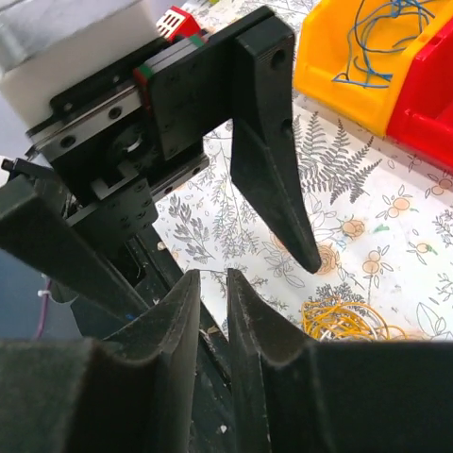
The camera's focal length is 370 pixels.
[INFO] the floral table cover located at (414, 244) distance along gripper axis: 102 mm
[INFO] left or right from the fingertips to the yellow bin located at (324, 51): right
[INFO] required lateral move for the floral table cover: right
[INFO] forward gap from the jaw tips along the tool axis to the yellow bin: 294 mm
